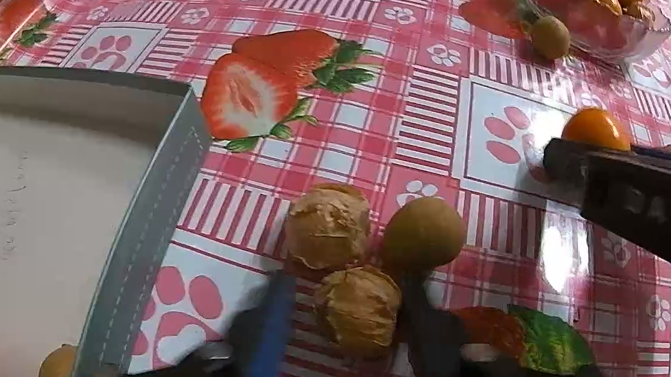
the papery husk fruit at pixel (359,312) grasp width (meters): 0.024
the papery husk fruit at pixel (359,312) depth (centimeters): 10.1
